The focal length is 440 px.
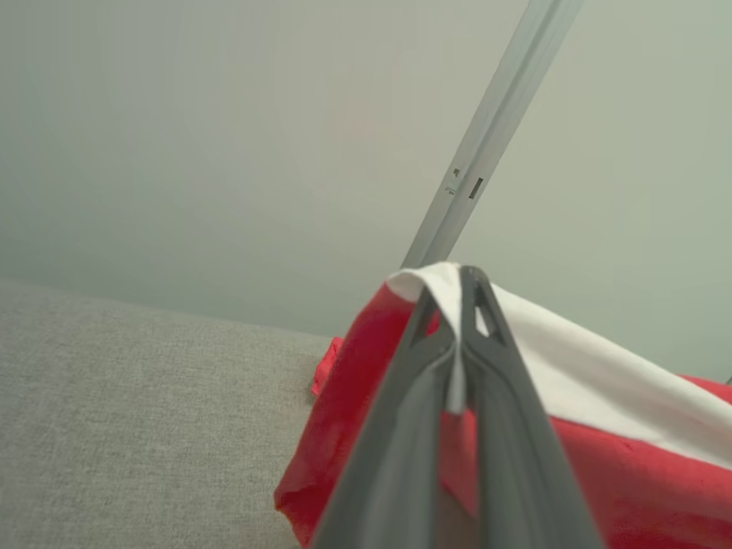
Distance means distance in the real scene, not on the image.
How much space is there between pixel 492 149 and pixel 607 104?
0.199m

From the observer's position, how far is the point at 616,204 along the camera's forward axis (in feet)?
2.326

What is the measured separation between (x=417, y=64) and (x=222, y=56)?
227mm

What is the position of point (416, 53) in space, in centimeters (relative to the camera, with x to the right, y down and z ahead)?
(6.2, -27.8, 53.6)

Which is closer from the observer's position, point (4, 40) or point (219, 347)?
point (219, 347)

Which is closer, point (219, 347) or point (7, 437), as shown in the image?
point (7, 437)

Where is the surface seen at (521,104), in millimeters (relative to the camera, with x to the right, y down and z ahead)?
(222, -247, 598)

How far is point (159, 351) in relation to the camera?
31.5 cm

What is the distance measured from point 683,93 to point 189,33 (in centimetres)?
71.2

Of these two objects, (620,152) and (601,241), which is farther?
(601,241)

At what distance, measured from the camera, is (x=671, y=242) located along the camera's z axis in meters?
0.772

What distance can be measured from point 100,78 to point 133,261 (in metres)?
0.222

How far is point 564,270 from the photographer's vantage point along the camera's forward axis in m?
0.763

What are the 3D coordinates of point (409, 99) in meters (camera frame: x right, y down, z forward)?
(0.056, -0.229, 0.564)

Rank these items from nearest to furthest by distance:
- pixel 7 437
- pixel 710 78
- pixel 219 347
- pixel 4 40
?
pixel 7 437 → pixel 219 347 → pixel 4 40 → pixel 710 78

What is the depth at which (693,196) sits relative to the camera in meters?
0.725

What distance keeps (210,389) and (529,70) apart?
1.828ft

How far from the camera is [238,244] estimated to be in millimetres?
628

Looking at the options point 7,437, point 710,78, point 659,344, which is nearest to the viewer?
point 7,437

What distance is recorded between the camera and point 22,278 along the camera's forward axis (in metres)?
0.600

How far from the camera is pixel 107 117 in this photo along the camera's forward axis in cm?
52.7

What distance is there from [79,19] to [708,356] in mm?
1329

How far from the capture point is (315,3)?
49.4 centimetres
